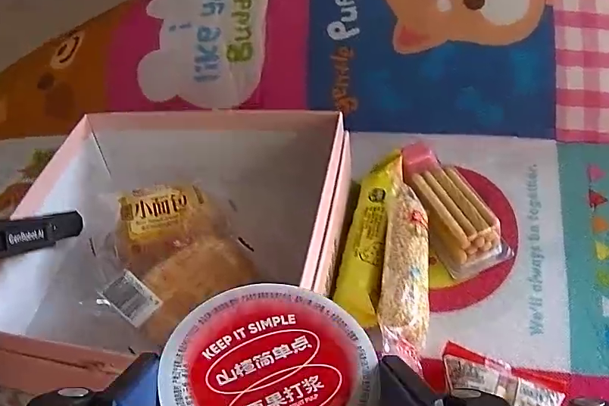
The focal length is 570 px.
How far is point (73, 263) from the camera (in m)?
0.39
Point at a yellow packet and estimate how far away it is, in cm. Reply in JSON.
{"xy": [363, 236], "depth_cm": 34.7}
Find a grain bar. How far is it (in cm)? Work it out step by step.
Location: (405, 267)
Opposite edges: (381, 277), (429, 277)
Size in pixels = 429 - 381 = 48 px
Physical size ≈ 2.8 cm
Depth = focal length × physical size / size in pixels = 570 × 2.8 / 48 = 33.2 cm
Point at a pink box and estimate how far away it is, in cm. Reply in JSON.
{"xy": [337, 168], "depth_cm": 35.0}
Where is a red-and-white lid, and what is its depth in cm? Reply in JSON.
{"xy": [273, 376], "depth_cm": 12.3}
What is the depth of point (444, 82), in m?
0.41
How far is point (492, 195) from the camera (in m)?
0.38
